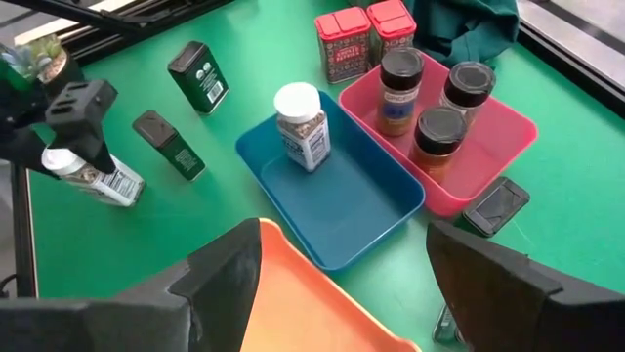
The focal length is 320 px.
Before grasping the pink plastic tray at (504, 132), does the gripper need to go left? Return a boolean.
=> False
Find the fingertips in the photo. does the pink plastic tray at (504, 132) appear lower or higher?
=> Higher.
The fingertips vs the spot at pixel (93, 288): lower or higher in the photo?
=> Higher.
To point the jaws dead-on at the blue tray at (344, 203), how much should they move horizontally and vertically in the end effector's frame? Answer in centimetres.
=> 2.3 centimetres right, 10.5 centimetres down.
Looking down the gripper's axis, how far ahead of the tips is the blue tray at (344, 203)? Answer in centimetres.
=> 24.6 centimetres forward.
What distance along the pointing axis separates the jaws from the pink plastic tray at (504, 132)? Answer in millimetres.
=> 252 millimetres forward.
